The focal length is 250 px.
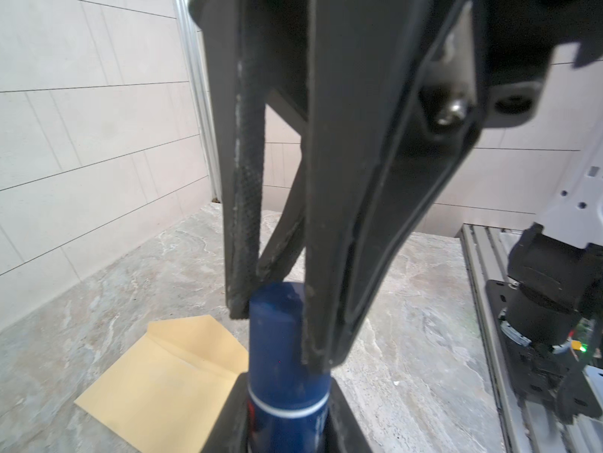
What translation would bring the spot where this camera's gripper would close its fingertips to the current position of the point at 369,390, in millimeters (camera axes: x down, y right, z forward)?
(131, 90, 215)

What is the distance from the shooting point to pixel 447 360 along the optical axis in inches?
13.45

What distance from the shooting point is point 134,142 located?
0.596 meters

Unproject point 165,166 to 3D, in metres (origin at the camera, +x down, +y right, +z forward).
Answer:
(-0.155, -0.382, 0.683)

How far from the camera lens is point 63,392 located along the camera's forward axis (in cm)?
29.6

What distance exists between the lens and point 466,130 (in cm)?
7.5

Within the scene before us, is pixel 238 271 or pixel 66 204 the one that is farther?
pixel 66 204

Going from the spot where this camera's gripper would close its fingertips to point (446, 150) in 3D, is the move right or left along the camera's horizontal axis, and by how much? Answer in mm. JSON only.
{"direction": "right", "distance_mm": 50}

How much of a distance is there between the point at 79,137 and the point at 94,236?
0.641ft

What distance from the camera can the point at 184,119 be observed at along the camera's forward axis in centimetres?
72.1

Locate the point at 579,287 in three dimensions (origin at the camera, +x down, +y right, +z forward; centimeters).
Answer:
(6.0, 28.6, 28.4)

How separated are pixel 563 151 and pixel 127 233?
95.3cm

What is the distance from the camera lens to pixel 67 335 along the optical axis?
374 millimetres

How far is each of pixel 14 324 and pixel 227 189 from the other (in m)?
0.643

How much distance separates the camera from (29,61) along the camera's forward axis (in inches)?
16.24

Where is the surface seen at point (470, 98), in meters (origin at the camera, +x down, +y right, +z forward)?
(-0.029, 0.041, 0.067)

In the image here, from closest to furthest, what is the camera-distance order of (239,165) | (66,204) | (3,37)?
1. (239,165)
2. (3,37)
3. (66,204)

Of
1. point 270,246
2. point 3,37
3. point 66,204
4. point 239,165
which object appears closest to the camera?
point 239,165

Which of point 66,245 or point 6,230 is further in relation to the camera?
point 66,245

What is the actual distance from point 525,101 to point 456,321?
15.90 inches

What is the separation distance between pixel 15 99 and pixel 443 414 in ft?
2.511

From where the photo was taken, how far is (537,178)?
56.6 centimetres

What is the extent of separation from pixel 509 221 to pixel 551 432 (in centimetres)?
45.2

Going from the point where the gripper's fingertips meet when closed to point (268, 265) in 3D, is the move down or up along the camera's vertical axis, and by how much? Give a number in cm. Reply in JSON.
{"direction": "up", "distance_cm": 4.3}

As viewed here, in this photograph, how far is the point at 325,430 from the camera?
0.077 meters

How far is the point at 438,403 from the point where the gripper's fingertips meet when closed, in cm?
29.5
